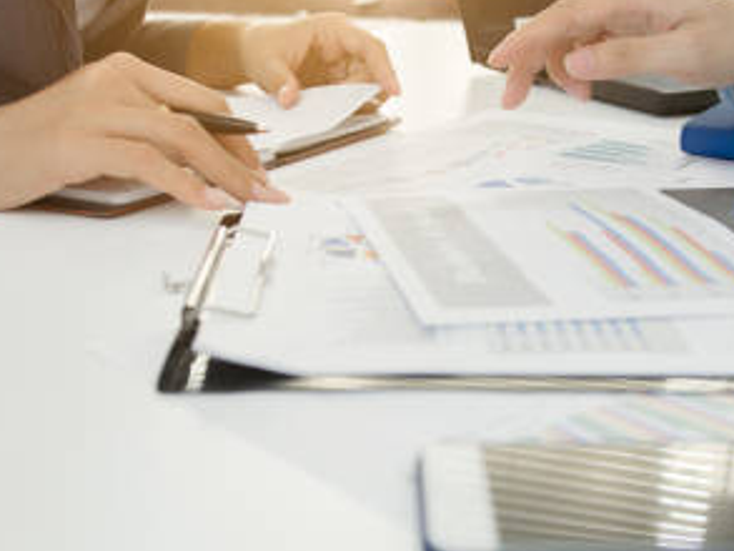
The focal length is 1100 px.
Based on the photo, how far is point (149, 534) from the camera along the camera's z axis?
325mm

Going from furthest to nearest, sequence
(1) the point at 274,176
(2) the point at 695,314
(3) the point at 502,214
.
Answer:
(1) the point at 274,176 > (3) the point at 502,214 > (2) the point at 695,314

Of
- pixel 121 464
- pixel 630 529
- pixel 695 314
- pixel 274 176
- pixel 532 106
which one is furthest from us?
pixel 532 106

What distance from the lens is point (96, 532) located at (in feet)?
1.07

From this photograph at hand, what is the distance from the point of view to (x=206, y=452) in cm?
37

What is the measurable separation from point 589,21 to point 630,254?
0.98ft

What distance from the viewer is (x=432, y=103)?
3.31 feet

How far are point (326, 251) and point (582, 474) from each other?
9.9 inches

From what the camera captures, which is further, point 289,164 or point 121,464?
point 289,164

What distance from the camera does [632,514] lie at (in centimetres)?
31

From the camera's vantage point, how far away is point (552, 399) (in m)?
0.40

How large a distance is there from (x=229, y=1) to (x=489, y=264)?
166 centimetres

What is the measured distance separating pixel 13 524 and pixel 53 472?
0.03 meters

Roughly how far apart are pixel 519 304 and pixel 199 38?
0.74m

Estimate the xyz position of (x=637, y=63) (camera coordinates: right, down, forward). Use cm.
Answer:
(18, -14, 74)

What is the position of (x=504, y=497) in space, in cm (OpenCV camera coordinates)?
(4, 6, 32)

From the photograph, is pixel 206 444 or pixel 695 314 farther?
pixel 695 314

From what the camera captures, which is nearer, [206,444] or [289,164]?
[206,444]

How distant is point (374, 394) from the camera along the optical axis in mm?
416

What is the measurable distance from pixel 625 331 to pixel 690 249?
0.11 m

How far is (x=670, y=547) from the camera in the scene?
30 cm

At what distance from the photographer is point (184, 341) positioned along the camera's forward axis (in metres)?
0.46

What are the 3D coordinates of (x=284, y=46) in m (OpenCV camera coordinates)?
(-0.08, -0.21, 1.02)
